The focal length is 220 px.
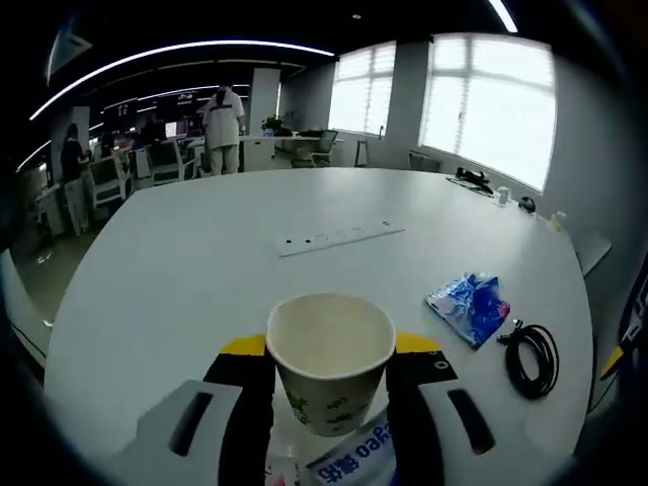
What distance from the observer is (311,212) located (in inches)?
19.23

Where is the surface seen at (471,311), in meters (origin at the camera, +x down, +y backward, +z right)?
(0.095, -0.229, 0.189)

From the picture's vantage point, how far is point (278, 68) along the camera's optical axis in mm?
4244

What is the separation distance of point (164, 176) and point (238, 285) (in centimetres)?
246.9

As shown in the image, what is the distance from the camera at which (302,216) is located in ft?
1.528

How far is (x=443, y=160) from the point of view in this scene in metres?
2.266

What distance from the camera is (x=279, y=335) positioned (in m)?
0.092

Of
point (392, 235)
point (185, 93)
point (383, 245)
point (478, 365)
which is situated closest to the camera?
point (478, 365)

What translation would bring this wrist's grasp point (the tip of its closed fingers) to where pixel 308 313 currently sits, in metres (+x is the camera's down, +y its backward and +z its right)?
(-0.012, 0.017, -0.009)

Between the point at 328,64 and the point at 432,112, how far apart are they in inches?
120.27

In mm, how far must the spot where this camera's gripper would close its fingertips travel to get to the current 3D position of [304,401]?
52

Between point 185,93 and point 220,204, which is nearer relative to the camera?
point 220,204

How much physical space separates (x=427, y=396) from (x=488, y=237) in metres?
0.613

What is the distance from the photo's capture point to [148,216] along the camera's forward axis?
1.319 feet

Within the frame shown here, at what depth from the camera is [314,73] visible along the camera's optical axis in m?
4.145

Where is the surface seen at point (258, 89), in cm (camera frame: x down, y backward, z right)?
(-394.1, -432.3, -187.0)

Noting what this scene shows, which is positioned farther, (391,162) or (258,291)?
(391,162)

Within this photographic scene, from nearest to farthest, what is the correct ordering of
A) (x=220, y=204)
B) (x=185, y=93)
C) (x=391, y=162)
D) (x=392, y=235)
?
(x=392, y=235), (x=220, y=204), (x=391, y=162), (x=185, y=93)

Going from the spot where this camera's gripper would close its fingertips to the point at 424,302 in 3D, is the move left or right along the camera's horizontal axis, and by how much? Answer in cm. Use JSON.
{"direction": "right", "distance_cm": 13.3}

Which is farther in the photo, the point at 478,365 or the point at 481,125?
the point at 481,125

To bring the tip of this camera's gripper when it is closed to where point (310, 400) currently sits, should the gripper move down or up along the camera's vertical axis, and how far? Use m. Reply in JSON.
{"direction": "down", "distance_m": 0.023}

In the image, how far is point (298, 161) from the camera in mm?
3108

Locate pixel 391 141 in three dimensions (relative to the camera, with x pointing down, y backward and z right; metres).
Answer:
(-1.519, -2.926, 0.934)

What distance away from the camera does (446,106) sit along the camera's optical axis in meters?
2.030

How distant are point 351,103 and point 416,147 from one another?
5.914ft

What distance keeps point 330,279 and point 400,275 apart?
0.110 metres

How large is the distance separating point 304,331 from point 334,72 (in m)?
5.091
